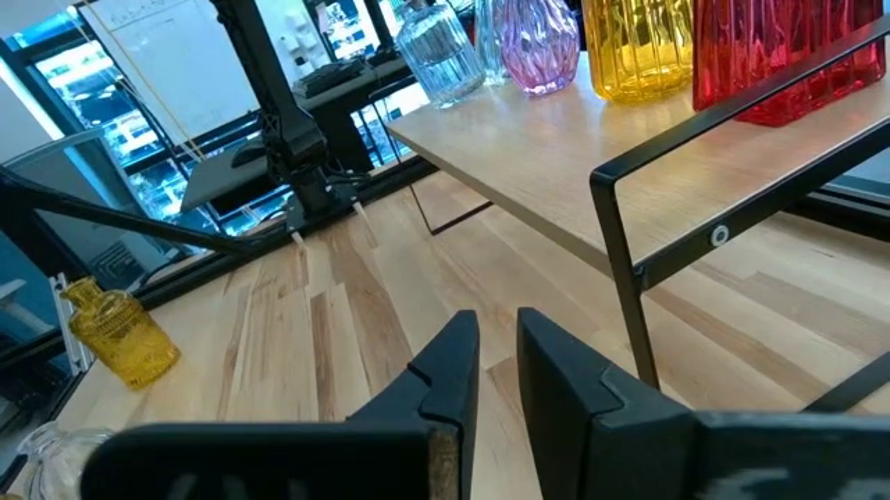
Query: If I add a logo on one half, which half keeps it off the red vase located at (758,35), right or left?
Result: Left.
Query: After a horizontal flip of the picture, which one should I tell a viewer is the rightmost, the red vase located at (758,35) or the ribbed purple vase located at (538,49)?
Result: The ribbed purple vase.
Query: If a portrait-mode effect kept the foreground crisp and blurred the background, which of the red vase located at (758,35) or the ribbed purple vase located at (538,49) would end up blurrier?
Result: The ribbed purple vase.
